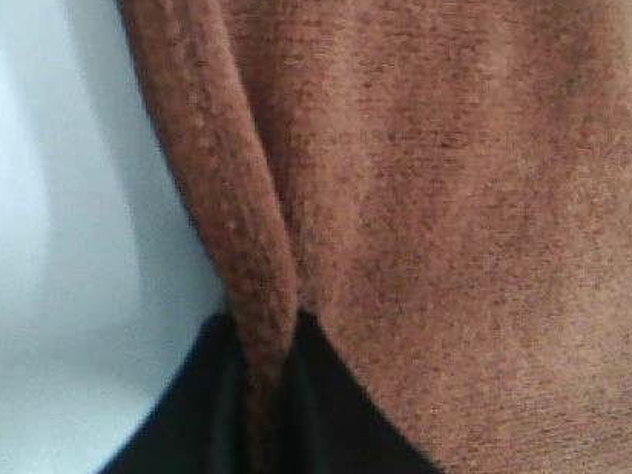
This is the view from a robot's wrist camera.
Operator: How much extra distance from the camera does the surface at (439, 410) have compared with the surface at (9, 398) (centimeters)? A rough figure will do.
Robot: 3
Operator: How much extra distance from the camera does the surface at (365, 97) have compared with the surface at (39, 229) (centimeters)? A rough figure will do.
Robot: 2
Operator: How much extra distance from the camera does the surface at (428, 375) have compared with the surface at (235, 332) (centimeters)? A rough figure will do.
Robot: 3
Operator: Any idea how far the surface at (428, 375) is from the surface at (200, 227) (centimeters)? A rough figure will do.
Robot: 5
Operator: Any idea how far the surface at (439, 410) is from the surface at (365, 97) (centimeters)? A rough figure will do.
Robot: 6
